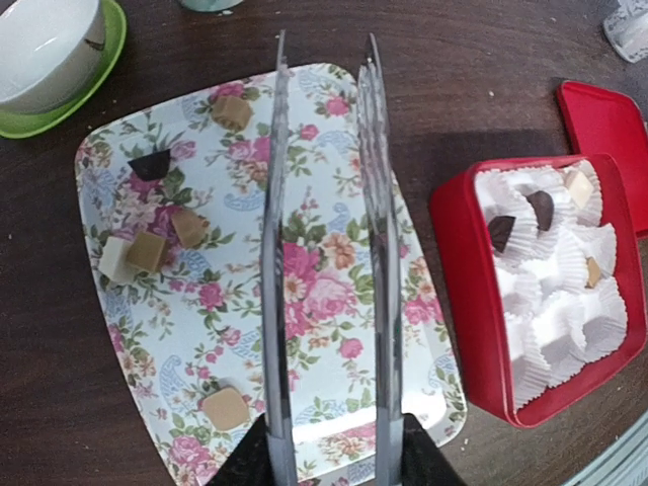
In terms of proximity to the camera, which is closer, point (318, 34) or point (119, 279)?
point (119, 279)

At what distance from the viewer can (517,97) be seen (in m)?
0.281

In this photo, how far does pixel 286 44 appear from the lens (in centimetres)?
24.3

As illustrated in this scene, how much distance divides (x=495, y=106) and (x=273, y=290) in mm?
294

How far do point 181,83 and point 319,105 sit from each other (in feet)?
0.360

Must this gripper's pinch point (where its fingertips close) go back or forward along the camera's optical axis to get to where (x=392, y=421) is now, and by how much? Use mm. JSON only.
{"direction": "back", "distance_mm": 21}

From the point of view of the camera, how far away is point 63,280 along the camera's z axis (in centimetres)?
19.5

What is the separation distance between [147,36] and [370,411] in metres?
0.349

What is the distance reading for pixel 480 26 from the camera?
0.937 ft

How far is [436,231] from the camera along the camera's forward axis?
0.803 ft

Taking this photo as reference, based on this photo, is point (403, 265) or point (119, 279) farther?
point (403, 265)

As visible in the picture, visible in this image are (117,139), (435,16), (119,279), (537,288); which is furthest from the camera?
(435,16)

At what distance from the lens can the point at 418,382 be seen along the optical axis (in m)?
0.231

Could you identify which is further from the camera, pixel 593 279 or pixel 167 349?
pixel 593 279

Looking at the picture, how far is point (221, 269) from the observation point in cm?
21.4

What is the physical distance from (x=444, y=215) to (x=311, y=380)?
0.145 m

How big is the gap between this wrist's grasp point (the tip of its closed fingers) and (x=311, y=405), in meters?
0.133

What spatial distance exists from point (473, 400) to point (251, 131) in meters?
0.261

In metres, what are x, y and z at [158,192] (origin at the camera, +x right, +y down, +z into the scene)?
(-0.120, -0.042, 0.212)

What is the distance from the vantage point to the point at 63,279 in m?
0.195

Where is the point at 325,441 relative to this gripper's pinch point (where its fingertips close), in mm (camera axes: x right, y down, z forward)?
(-6, 78, 122)

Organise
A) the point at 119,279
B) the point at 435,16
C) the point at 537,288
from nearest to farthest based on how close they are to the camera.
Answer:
the point at 119,279, the point at 537,288, the point at 435,16

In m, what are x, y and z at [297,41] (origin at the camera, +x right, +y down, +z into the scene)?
(-0.029, -0.176, 0.245)

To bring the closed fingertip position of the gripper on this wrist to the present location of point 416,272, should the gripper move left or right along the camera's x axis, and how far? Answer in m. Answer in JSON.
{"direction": "right", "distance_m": 0.057}

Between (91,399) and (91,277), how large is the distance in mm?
89

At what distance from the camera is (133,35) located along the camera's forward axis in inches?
8.65

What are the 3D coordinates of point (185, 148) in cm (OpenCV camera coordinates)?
(-10.3, -7.4, 21.8)
